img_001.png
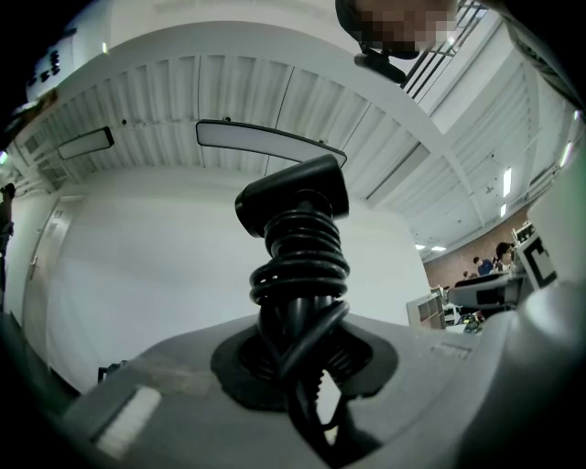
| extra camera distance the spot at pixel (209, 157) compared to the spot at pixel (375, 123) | 0.25 m |
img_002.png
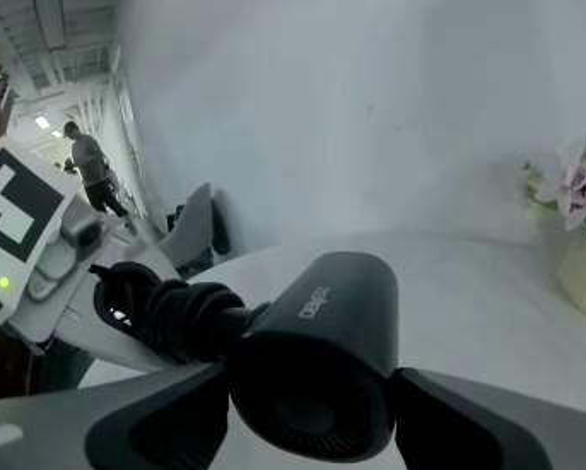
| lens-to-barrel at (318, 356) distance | 0.08 m |
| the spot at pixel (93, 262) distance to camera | 0.16 m |
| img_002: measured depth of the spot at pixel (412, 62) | 0.37 m |
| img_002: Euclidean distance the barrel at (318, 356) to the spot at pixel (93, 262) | 0.17 m |
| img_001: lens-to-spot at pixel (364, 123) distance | 1.02 m |
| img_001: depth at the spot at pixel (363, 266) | 1.35 m |
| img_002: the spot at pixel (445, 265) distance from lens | 0.33 m |
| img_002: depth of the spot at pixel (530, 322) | 0.20 m |
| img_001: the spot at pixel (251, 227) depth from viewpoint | 0.14 m |
